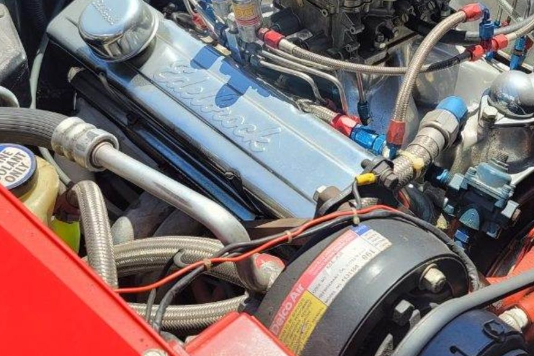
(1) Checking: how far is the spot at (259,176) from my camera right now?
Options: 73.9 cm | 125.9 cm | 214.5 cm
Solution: 125.9 cm
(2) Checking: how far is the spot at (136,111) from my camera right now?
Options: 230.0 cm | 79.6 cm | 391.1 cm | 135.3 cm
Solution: 135.3 cm
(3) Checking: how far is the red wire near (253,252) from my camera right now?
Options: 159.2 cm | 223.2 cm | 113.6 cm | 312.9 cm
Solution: 113.6 cm
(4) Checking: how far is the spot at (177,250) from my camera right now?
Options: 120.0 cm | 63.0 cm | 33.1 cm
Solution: 120.0 cm
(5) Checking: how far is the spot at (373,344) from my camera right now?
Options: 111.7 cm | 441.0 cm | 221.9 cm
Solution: 111.7 cm
